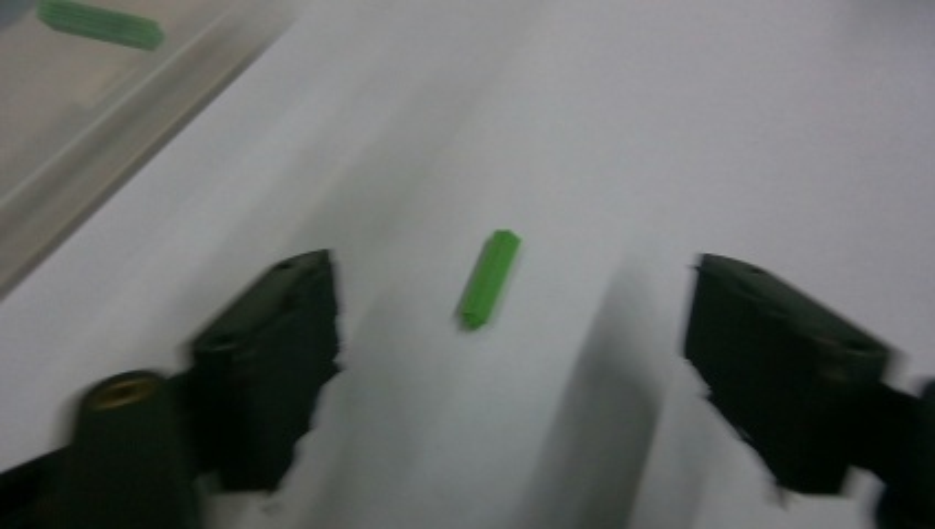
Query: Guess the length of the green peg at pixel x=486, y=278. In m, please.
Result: 0.027
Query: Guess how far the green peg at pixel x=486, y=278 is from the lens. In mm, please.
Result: 114
